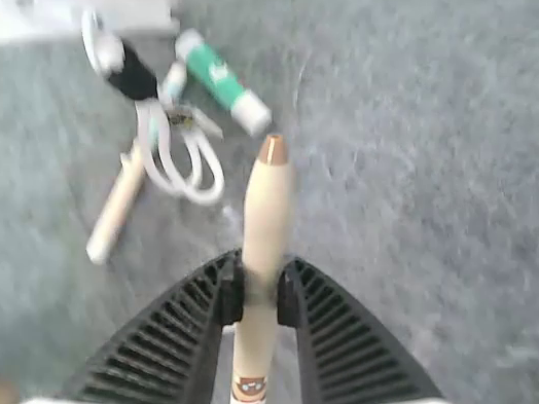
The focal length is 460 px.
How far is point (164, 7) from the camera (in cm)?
36.2
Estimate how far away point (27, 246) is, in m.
0.32
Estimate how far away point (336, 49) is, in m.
0.35
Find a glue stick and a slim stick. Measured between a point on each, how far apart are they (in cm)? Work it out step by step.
Glue stick: pixel (252, 114), depth ≈ 32.4 cm
Slim stick: pixel (267, 203), depth ≈ 11.8 cm
Gap in the image plane ≈ 6.1 cm
Depth gap = 32.4 - 11.8 = 20.6 cm
Distance = √(gap in the image plane² + depth gap²) = √(6.1² + 20.6²) = 21.5 cm
